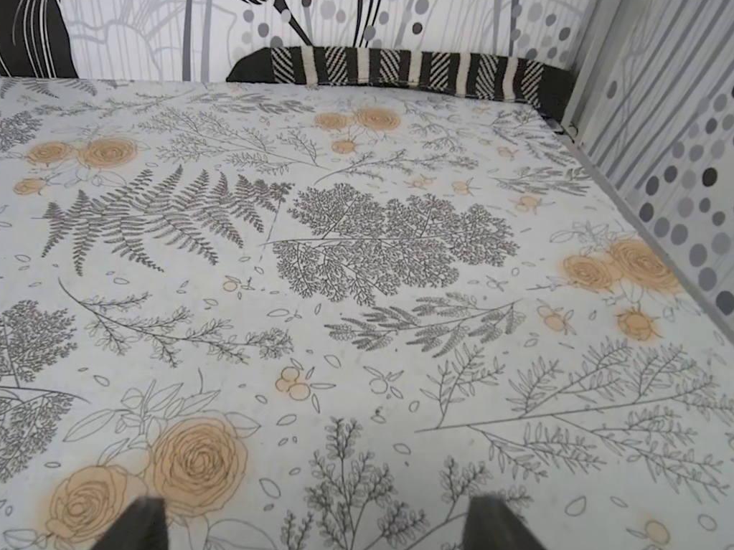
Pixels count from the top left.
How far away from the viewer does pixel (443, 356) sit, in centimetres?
24.3 centimetres
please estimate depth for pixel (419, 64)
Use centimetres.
43.7 centimetres
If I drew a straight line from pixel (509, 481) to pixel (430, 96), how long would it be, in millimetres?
334 millimetres
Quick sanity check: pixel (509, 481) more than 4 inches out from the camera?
Yes
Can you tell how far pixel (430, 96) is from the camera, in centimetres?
44.7 centimetres
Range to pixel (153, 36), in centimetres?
40.3 centimetres
